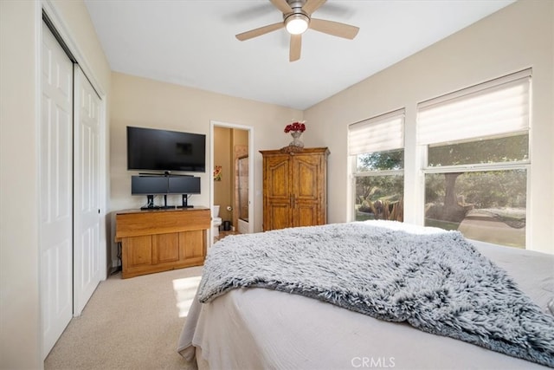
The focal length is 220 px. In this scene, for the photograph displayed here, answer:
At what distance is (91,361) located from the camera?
4.77 feet

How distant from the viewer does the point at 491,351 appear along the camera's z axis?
54 cm

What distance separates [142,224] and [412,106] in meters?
3.53

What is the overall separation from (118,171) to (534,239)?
4.46 metres

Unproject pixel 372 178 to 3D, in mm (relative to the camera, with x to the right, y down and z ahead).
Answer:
(1393, -88, 3268)

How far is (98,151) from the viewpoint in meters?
2.56

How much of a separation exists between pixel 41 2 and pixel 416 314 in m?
2.19

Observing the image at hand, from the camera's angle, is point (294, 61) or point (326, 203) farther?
point (326, 203)

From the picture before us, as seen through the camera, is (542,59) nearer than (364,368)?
No

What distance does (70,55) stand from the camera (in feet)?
5.83

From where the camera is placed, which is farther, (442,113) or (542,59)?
(442,113)

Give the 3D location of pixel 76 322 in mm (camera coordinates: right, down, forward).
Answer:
(-1646, 1131, 1844)

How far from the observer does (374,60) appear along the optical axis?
2.74 m

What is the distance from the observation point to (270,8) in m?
2.00

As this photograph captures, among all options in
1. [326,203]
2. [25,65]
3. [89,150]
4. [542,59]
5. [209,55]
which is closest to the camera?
[25,65]

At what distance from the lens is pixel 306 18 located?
1.83 metres

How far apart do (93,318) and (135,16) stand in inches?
106

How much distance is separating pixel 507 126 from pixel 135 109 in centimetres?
422

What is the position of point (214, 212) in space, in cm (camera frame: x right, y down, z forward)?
(-143, 63, 512)

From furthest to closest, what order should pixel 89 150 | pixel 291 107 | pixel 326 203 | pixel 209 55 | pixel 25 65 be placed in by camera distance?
pixel 291 107, pixel 326 203, pixel 209 55, pixel 89 150, pixel 25 65

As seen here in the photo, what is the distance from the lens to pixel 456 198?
2340 mm

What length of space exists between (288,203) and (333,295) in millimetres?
2982

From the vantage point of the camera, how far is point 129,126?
296cm
